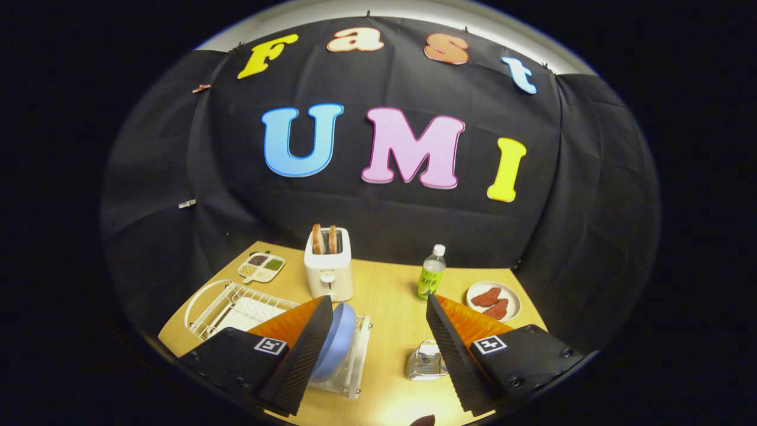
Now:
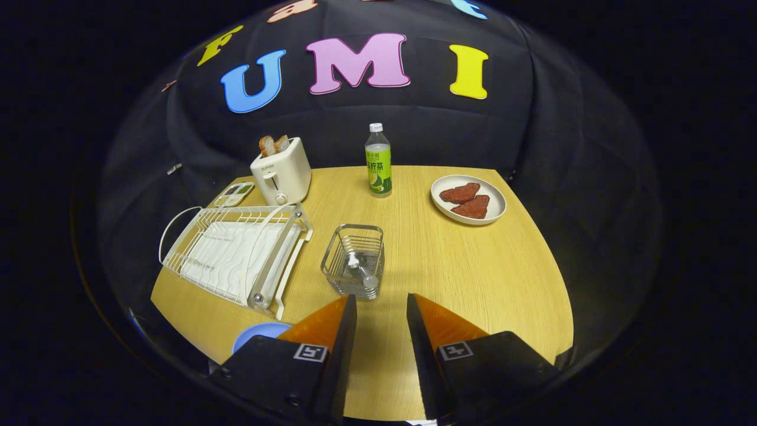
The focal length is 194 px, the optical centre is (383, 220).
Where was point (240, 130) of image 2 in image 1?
[272, 191]
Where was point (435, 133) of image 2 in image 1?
[465, 234]
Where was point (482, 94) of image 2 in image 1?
[511, 197]
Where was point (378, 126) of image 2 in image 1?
[442, 248]
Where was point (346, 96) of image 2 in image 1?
[394, 187]
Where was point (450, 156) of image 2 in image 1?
[472, 254]
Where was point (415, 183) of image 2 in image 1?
[449, 288]
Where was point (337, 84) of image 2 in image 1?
[390, 174]
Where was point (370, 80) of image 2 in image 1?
[422, 177]
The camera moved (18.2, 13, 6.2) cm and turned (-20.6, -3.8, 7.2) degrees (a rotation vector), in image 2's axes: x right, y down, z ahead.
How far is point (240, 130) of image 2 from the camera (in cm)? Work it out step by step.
Match in image 1: (272, 191)
Lens distortion: too large to triangulate
Depth ~ 55.6 cm
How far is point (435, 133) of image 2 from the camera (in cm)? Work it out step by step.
Match in image 1: (465, 234)
Lens distortion: too large to triangulate
Depth ~ 63.6 cm
